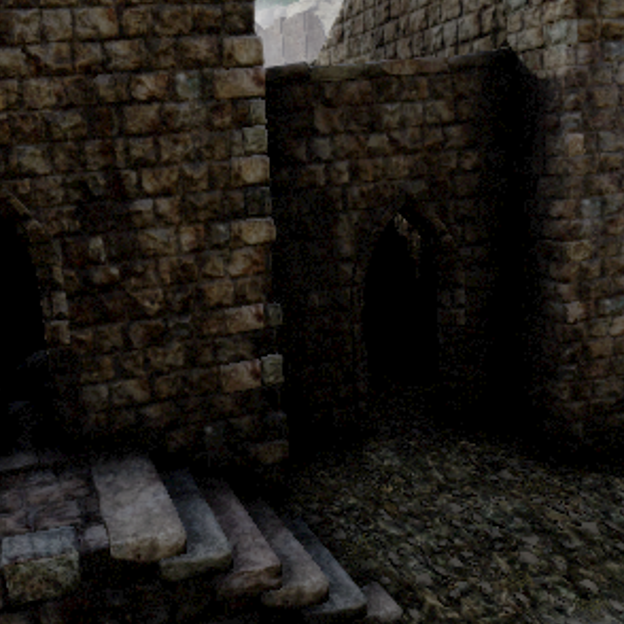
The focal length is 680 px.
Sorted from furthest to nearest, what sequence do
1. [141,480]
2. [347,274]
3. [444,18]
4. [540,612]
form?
[444,18] > [347,274] > [540,612] > [141,480]

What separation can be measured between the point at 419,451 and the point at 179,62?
7.55 meters

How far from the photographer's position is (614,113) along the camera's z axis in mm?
11577

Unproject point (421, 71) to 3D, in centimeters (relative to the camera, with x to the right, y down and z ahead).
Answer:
(167, -395, 1145)

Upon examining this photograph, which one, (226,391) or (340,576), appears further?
(226,391)

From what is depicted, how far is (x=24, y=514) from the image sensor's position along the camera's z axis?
7.74 m

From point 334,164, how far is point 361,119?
33.3 inches

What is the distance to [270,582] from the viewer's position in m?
8.03

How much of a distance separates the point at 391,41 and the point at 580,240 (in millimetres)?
6847

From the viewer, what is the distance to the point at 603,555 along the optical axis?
10.6 meters

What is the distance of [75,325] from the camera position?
8.79 metres

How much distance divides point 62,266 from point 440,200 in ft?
21.6

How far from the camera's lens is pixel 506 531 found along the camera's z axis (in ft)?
35.2

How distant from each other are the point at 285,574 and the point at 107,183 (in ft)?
17.5

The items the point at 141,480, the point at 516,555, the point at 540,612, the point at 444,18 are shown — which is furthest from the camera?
the point at 444,18

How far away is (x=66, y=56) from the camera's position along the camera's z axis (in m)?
8.08

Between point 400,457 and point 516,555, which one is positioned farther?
point 400,457

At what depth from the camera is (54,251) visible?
8413 mm

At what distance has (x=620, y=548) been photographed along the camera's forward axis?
1070 centimetres

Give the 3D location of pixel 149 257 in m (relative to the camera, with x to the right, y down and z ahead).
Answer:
(-2.25, -0.75, 9.05)

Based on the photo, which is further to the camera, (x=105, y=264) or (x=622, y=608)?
(x=622, y=608)

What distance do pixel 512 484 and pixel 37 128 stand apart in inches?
355

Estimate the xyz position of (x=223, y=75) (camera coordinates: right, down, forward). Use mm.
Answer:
(-1214, -3205, 8946)
